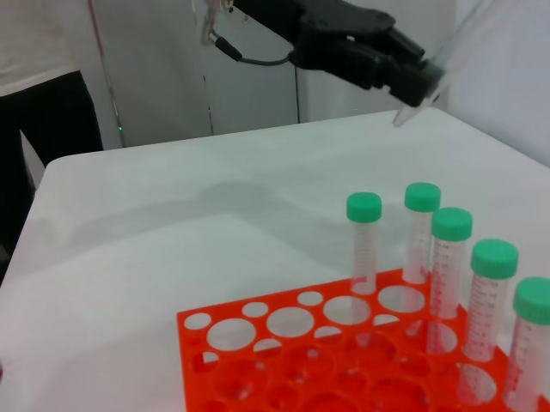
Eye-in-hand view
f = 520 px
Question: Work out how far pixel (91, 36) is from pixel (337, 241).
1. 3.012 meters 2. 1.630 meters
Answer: 2. 1.630 meters

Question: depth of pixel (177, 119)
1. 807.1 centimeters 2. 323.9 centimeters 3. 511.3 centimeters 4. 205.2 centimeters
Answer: 4. 205.2 centimeters

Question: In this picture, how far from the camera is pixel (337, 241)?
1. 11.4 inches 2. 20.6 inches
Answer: 2. 20.6 inches

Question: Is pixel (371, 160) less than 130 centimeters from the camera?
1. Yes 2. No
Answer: 1. Yes

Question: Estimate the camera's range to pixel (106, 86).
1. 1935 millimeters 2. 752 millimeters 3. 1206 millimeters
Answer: 1. 1935 millimeters

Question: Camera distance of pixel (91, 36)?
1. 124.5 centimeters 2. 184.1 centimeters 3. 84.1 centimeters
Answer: 2. 184.1 centimeters

